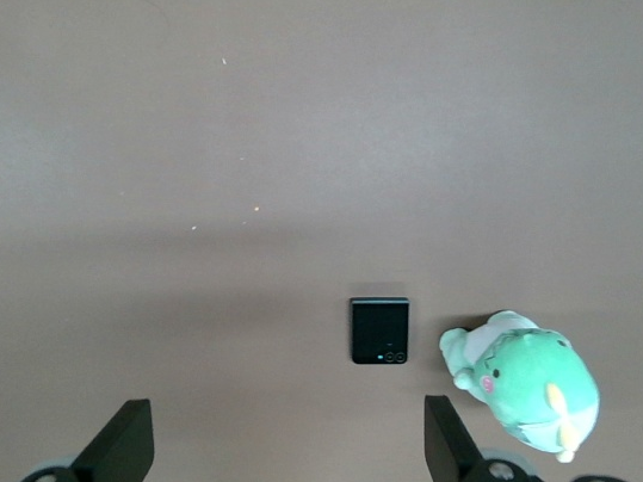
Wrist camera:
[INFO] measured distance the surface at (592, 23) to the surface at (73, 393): 789 mm
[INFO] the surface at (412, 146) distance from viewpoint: 554 mm
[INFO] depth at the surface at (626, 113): 545 mm
